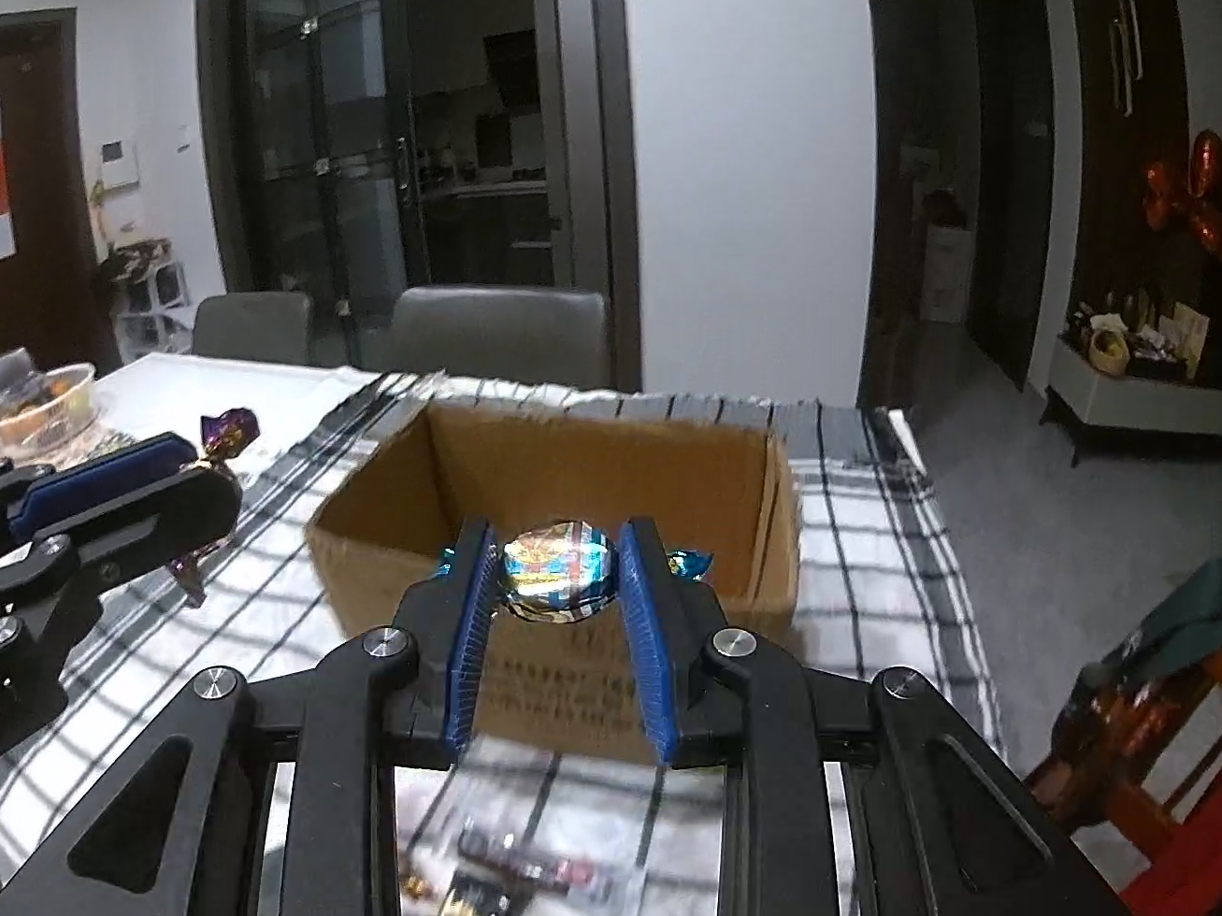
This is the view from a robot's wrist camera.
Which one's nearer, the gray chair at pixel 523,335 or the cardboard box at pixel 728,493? the cardboard box
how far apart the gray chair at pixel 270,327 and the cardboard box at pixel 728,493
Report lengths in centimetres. 90.0 centimetres
